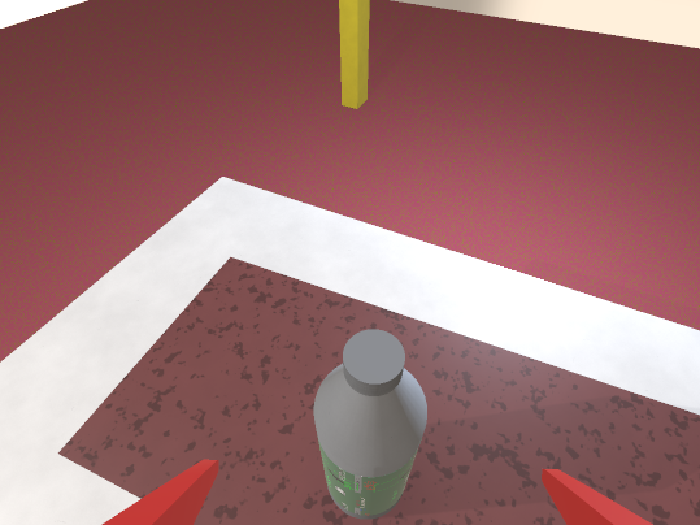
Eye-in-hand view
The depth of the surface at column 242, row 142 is 8.0 feet.
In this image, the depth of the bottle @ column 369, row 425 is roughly 0.7 feet.
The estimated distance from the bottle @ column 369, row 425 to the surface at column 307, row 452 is 0.6 feet.
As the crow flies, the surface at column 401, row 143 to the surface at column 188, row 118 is 4.4 feet.
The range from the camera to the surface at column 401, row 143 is 7.9 feet.
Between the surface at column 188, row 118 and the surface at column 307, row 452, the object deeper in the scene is the surface at column 188, row 118.
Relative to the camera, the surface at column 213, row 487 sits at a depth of 1.1 feet.
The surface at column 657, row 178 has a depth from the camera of 7.1 feet.
